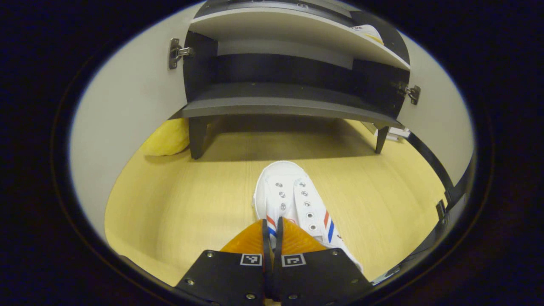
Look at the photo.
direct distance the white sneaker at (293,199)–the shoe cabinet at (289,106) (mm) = 151
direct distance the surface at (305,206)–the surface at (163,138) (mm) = 306
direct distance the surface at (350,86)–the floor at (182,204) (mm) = 679
